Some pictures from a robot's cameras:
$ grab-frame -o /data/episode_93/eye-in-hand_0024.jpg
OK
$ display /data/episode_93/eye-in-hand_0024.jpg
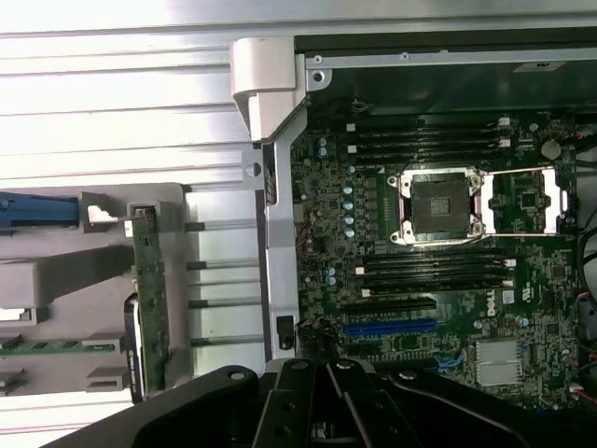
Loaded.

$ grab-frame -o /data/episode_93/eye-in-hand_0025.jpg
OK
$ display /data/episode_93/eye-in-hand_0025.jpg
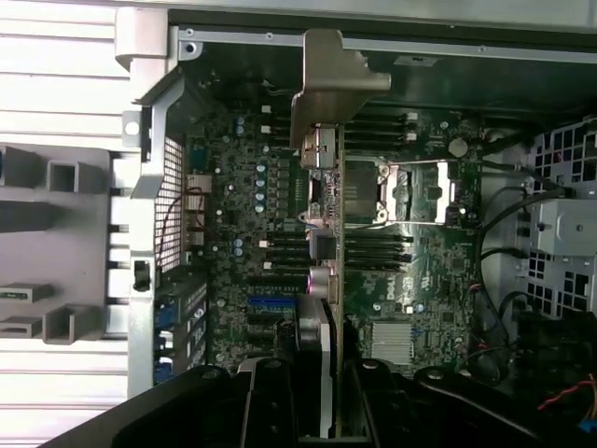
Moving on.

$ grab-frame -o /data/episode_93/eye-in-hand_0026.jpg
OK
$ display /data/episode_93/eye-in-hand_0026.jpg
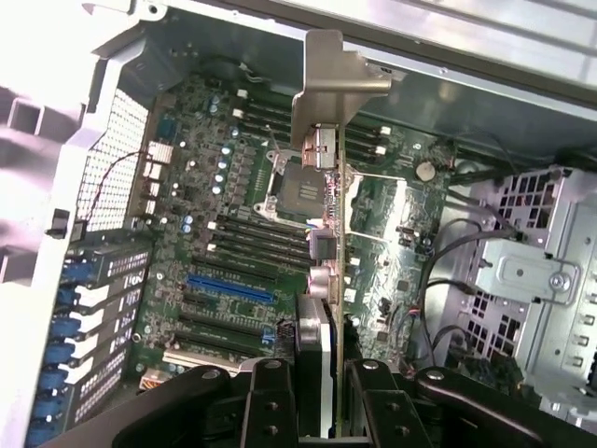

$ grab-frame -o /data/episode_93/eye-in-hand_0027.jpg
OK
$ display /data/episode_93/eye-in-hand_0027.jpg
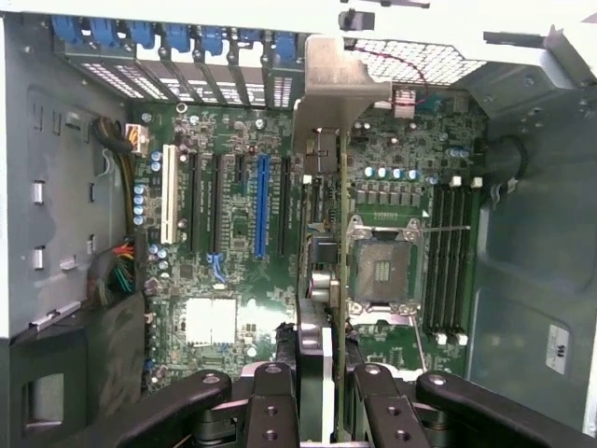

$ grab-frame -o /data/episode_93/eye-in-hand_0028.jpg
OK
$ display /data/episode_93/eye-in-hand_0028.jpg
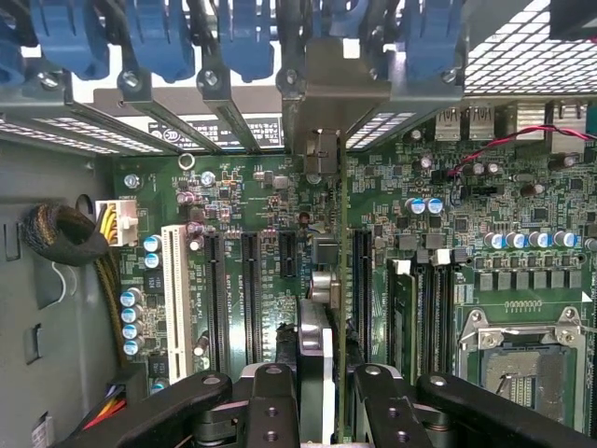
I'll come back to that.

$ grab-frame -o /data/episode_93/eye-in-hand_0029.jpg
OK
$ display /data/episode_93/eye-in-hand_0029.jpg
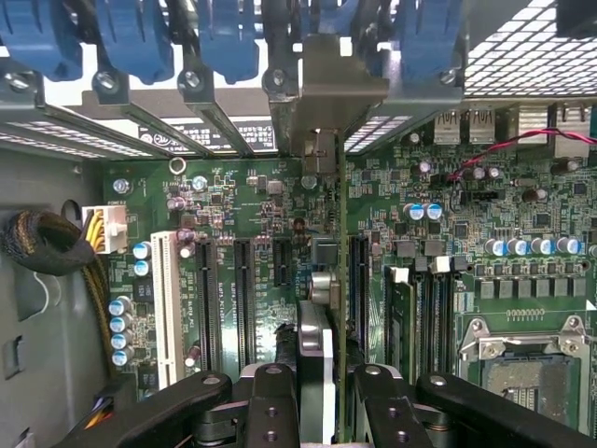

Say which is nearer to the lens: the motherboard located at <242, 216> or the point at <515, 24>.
Looks like the point at <515, 24>.

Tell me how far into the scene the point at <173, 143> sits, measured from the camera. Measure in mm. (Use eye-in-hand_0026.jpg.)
Approximately 374 mm.

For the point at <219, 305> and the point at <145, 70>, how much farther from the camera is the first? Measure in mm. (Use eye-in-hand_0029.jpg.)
Something like 121 mm.

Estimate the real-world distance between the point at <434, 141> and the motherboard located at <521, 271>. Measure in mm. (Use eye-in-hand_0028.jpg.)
It's about 91 mm.

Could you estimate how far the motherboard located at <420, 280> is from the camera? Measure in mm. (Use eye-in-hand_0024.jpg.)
362 mm, roughly.

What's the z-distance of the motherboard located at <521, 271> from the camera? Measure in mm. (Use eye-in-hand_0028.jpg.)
It's about 209 mm away.

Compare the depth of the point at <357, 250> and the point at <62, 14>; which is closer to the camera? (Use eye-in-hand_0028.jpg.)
Going with the point at <62, 14>.

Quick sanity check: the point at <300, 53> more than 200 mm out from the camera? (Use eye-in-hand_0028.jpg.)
no

